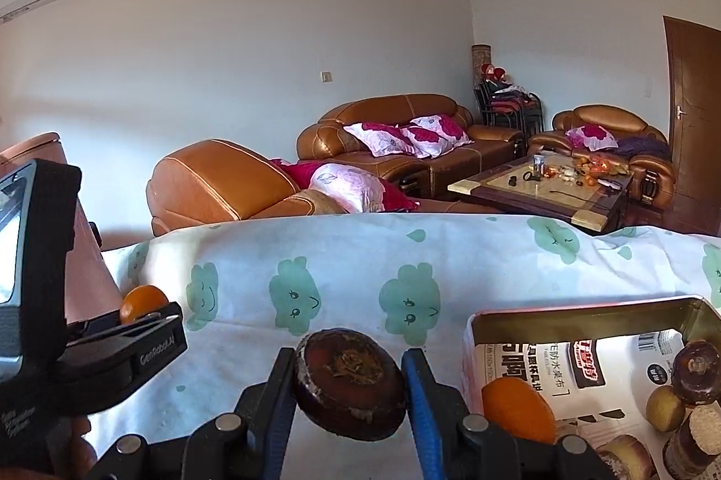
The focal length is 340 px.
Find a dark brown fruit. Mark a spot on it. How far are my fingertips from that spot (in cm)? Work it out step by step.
Where the fingertips would meet: at (350, 364), depth ≈ 12.9 cm
Dark brown fruit: at (349, 382), depth ≈ 9.9 cm
Ahead = object depth - fingertip depth = 9.9 - 12.9 = -3.0 cm
Right of the fingertips ≈ -0.1 cm
Down from the fingertips ≈ -0.3 cm
Straight-line distance = √(ahead² + right² + down²) = √((-3.0)² + (-0.1)² + (-0.3)²) = 3.0 cm
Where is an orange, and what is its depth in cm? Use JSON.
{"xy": [143, 300], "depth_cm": 20.0}
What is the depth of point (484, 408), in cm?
13.2
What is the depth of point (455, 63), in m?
3.456
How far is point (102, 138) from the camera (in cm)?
161.6
